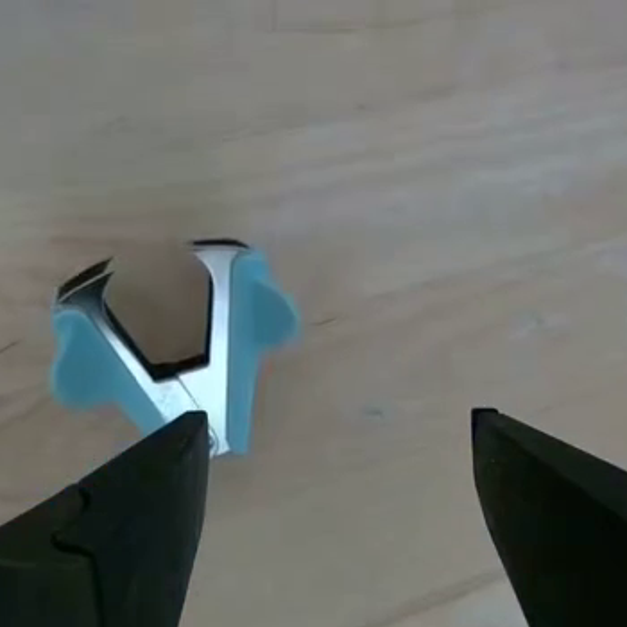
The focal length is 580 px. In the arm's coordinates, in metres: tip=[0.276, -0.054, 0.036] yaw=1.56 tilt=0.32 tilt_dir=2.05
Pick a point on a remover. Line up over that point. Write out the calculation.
Remover: at (219, 341)
Where the gripper would land: (277, 369)
Error right in the image ≈ -0.018 m
Error up in the image ≈ 0.014 m
Image right, in the arm's axes = (cos(yaw), sin(yaw)) = (cos(1.56), sin(1.56)) = (0.011, 1.000)
Image up, in the arm's axes = (-sin(yaw), cos(yaw)) = (-1.000, 0.011)
Move = error right · image right + error up · image up = -0.018 · (0.011, 1.000) + 0.014 · (-1.000, 0.011) = (-0.014, -0.018) m
New position = tip + move = (0.276, -0.054) + (-0.014, -0.018) = (0.262, -0.072) m
Distance to move = √((-0.014)² + (-0.018)²) = 0.023 m
Lined up to begin with (within 0.02 m)? 0.023 ≥ 0.02, so no
